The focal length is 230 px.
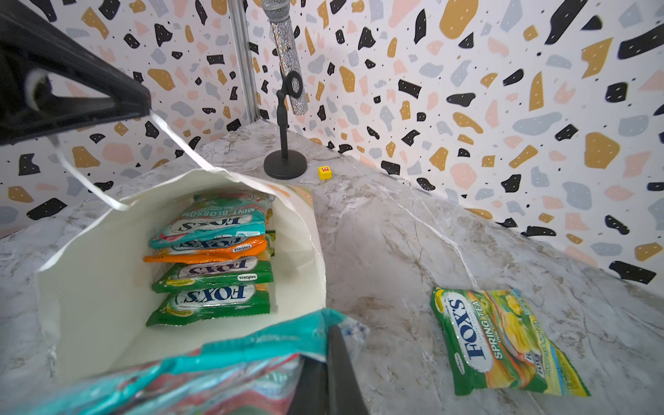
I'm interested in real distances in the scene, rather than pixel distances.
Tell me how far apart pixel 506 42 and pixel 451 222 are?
316mm

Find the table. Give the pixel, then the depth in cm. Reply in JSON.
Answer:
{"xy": [395, 233], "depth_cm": 47.8}

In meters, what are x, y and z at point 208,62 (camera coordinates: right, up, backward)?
(-0.341, 0.385, -0.664)

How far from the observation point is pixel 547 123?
1.346ft

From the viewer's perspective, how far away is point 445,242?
1.540 ft

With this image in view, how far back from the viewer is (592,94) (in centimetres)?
36.2

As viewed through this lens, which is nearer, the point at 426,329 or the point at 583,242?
the point at 426,329

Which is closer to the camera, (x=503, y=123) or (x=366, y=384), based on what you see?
(x=366, y=384)

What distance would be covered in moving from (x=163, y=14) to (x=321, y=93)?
40.5 cm

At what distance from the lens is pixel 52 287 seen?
158 millimetres

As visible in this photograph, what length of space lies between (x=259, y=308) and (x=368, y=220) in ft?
0.929

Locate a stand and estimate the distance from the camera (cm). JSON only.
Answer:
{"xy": [284, 165], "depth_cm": 60.1}

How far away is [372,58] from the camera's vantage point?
52.9 centimetres

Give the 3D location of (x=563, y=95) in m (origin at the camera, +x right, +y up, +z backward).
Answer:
(0.389, 0.171, -0.381)

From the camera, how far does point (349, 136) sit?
671 millimetres

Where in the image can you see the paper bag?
(90, 287)

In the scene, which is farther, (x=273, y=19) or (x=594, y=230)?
(x=594, y=230)

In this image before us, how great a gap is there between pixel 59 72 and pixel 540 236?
2.379ft

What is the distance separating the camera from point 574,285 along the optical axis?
41.6 centimetres

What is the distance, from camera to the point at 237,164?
620 mm
